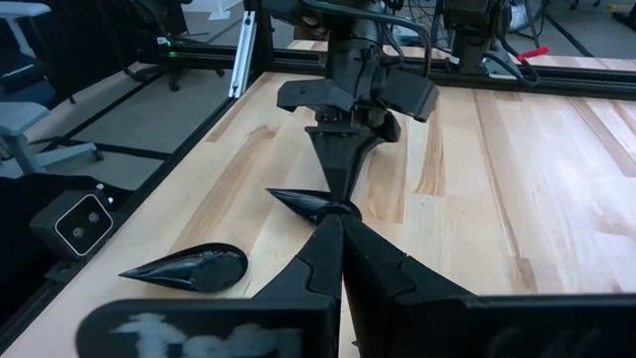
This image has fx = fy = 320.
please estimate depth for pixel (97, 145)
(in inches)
75.7

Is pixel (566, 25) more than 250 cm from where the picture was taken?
Yes

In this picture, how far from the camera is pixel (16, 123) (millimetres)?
660

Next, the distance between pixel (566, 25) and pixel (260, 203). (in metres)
4.266

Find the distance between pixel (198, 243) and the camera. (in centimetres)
30.4

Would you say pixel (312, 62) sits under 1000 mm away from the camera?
Yes

